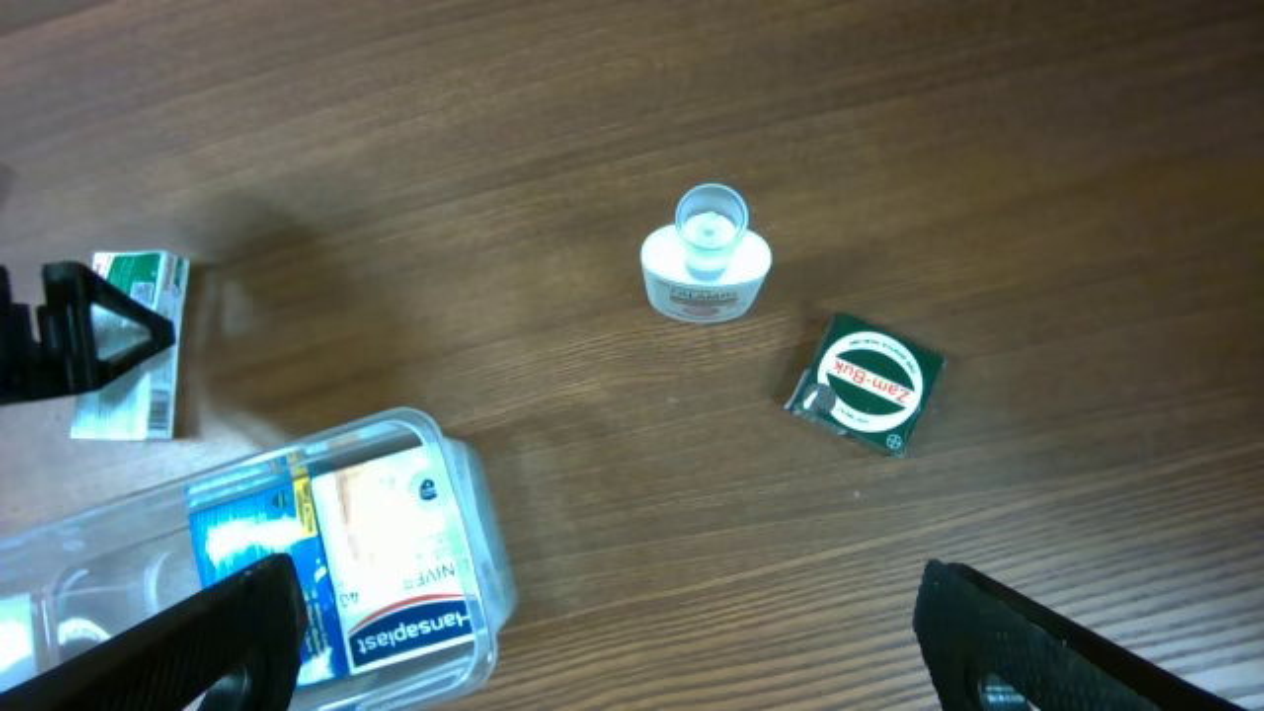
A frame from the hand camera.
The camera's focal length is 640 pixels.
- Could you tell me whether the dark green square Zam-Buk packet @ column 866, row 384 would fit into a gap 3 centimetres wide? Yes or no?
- No
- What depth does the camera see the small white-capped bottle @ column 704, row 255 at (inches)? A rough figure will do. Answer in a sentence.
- Relative to the camera, the small white-capped bottle @ column 704, row 255 sits at a depth of 11 inches.
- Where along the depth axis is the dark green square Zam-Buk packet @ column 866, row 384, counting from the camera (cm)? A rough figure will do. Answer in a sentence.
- The distance between the lens and the dark green square Zam-Buk packet @ column 866, row 384 is 36 centimetres.
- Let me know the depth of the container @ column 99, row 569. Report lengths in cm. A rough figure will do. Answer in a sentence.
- The depth of the container @ column 99, row 569 is 40 centimetres.
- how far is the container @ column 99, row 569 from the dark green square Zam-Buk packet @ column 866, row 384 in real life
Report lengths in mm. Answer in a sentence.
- The Euclidean distance from the dark green square Zam-Buk packet @ column 866, row 384 to the container @ column 99, row 569 measures 485 millimetres.
